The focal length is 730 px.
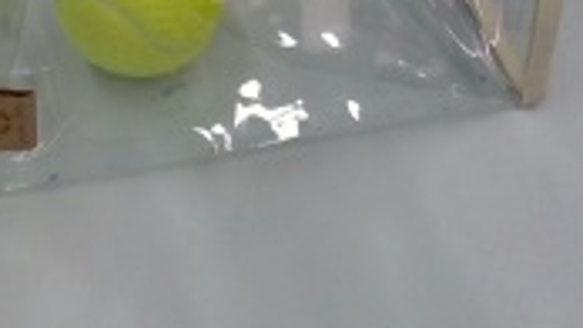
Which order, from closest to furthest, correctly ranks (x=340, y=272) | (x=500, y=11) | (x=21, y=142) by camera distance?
(x=21, y=142) < (x=340, y=272) < (x=500, y=11)

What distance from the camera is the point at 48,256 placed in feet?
0.846

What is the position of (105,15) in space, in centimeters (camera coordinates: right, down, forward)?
(-6.7, -5.4, 25.8)

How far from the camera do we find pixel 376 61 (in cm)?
33.7

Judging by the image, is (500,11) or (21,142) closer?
(21,142)

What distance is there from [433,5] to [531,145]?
83mm

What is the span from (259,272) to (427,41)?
0.144 metres

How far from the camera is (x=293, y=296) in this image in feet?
0.887

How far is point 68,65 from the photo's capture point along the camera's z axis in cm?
30.1

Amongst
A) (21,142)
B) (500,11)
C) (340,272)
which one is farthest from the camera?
(500,11)

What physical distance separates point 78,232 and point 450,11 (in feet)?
0.678

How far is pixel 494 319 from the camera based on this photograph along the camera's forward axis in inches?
11.12

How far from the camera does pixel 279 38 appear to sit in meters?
0.332

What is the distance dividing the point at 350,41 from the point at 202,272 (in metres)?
0.134

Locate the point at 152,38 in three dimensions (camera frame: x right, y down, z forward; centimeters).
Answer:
(-5.2, -4.6, 26.5)

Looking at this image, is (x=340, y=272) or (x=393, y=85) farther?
(x=393, y=85)

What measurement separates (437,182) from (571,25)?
12.5 cm

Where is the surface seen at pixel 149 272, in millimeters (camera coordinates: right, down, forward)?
(-53, 40, 263)

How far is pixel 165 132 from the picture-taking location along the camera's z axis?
29.5 cm

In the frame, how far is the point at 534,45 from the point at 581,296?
0.105m

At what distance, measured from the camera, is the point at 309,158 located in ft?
0.993

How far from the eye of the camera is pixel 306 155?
0.303 m

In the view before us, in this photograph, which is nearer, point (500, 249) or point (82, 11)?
point (82, 11)
